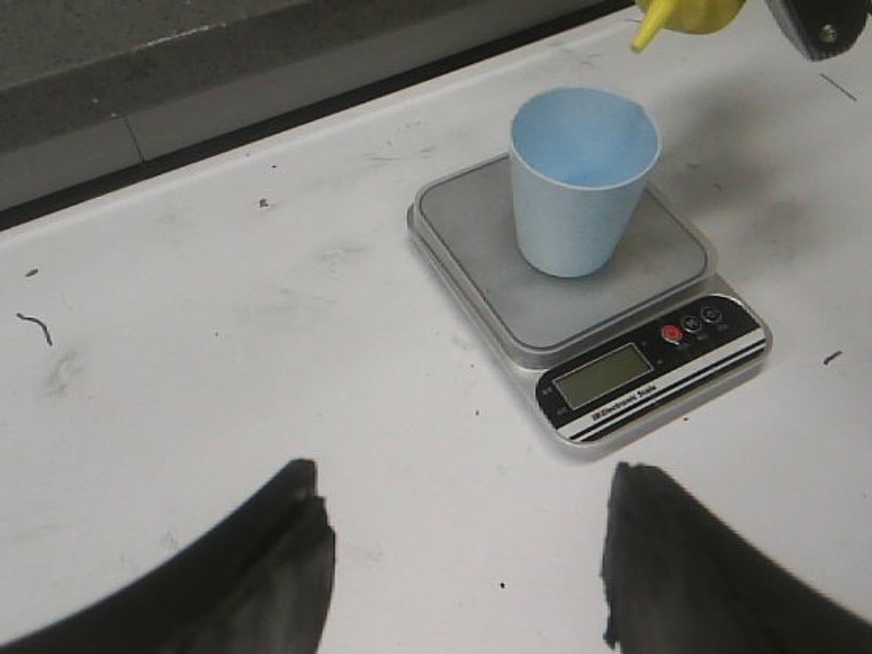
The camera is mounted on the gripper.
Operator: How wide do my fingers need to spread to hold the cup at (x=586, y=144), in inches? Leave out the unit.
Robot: 2.6
